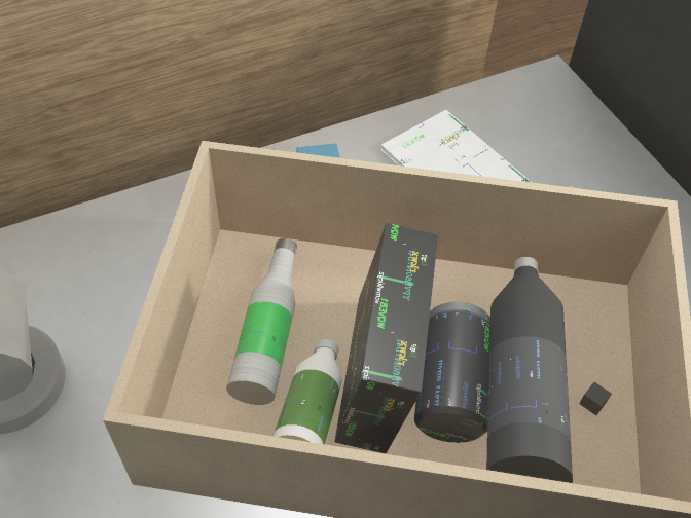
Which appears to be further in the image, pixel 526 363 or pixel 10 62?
pixel 10 62

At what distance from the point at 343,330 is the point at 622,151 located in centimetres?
55.5

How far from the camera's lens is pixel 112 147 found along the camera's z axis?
1.456 m

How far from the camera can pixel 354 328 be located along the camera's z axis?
109.0 cm

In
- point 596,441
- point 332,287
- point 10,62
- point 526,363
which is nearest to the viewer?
point 526,363

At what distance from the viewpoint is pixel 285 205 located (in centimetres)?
113.7

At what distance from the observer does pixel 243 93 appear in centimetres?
149.4

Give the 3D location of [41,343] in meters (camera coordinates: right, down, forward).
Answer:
(-0.382, 0.107, 1.044)

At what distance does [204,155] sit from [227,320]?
220 mm

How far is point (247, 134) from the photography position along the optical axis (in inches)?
62.07

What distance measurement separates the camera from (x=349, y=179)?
3.533ft

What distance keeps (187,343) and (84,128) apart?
1.672ft

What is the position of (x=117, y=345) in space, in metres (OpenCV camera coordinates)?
(-0.297, 0.113, 1.086)

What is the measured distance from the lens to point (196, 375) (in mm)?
1060

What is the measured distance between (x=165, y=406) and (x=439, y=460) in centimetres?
34.2

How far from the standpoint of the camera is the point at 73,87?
132.7 centimetres

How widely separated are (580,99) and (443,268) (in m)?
0.436

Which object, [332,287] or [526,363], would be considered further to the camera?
[332,287]

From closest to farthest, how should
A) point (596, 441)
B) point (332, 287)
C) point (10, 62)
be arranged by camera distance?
point (596, 441), point (332, 287), point (10, 62)

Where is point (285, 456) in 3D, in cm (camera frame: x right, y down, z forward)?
(-6.1, 19.9, 84.1)

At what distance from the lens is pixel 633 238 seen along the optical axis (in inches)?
42.80

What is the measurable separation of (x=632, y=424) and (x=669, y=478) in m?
0.145

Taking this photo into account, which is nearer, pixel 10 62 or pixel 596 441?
pixel 596 441
